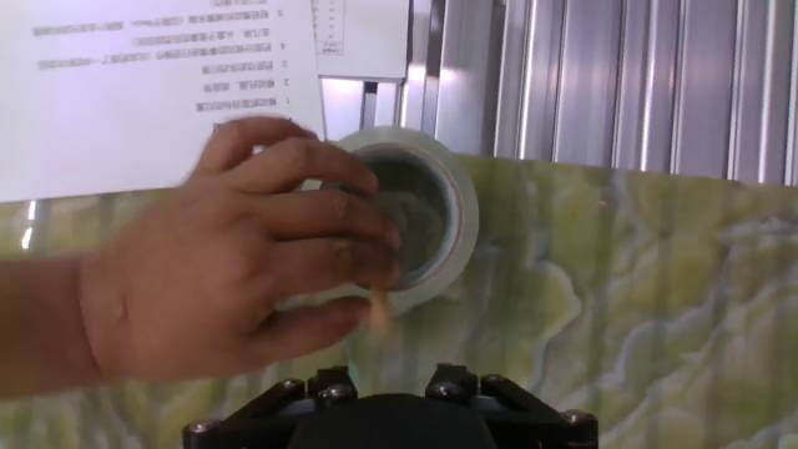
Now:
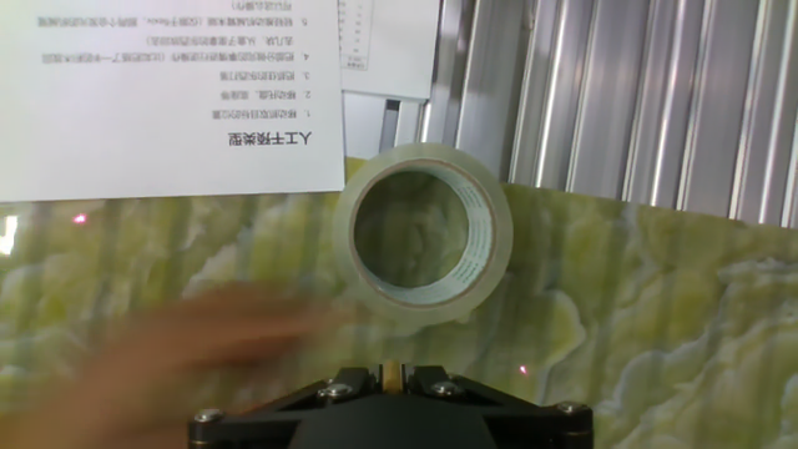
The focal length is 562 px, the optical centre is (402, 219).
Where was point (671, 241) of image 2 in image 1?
[665, 206]
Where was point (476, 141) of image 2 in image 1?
[456, 117]
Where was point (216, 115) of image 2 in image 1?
[199, 107]
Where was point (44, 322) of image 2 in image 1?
hidden
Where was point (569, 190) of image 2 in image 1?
[554, 160]
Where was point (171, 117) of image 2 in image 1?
[158, 113]
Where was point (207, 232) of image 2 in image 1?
hidden
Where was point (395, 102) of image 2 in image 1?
[373, 85]
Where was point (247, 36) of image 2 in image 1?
[226, 31]
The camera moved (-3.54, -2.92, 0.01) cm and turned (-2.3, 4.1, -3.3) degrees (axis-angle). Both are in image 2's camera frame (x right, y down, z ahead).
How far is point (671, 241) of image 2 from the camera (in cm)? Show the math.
In image 1: (665, 206)
Lens distortion: small
With the camera's turn undone = (665, 206) rotated by (2.3, -4.1, 3.3) degrees = (619, 198)
Shift in x = 619 - 671 = -52 px
Pixels from centre = 619 - 402 = 217 px
Depth = (focal length · move right - pixels from centre · move ahead) / shift = (562 · (-3.54) - 217 · 0.01) / (-52) = (-1989.48 - 2.17) / (-52) = -1991.65 / (-52) = 38.3 cm
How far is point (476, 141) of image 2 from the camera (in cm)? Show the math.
In image 1: (456, 117)
Lens distortion: small
With the camera's turn undone = (456, 117) rotated by (2.3, -4.1, 3.3) degrees = (422, 96)
Shift in x = 422 - 476 = -54 px
Pixels from centre = 422 - 402 = 20 px
Depth = (focal length · move right - pixels from centre · move ahead) / shift = (562 · (-3.54) - 20 · 0.01) / (-54) = (-1989.48 - 0.2) / (-54) = -1989.68 / (-54) = 36.8 cm
